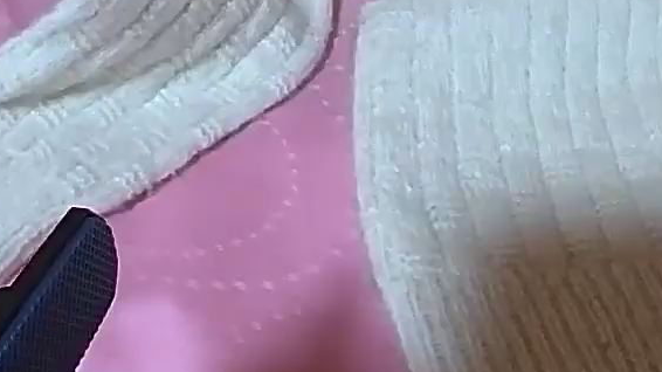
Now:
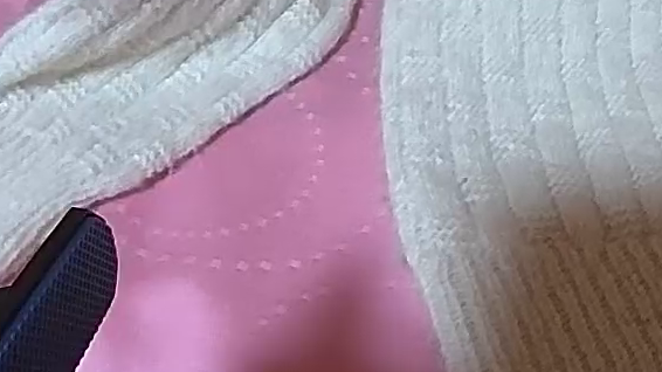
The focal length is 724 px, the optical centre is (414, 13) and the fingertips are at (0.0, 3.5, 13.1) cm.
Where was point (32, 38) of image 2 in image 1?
[16, 60]
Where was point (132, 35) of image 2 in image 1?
[114, 60]
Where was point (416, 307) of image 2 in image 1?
[388, 326]
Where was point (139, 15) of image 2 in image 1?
[121, 41]
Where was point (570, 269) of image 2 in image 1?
[533, 293]
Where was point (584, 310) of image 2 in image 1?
[546, 333]
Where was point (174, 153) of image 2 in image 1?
[153, 176]
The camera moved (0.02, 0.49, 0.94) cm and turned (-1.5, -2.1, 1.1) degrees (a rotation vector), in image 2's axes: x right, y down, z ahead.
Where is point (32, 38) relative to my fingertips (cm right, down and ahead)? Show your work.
In image 1: (16, 60)
Lens distortion: too large to triangulate
Depth by eye ≈ 25.3 cm
Right of the camera ≈ -14.8 cm
Down from the camera ≈ 0.9 cm
From the fingertips = (right, down, depth) − fingertips = (-14.8, 0.9, 25.3) − (0.0, 3.5, 13.1) = (-14.8, -2.6, 12.2) cm
Between the fingers? no
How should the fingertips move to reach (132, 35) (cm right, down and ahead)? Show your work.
In image 1: (114, 60)
Lens distortion: too large to triangulate
Depth by eye ≈ 27.0 cm
Right of the camera ≈ -11.1 cm
Down from the camera ≈ 0.9 cm
From the fingertips = (right, down, depth) − fingertips = (-11.1, 0.9, 27.0) − (0.0, 3.5, 13.1) = (-11.1, -2.6, 13.9) cm
Between the fingers? no
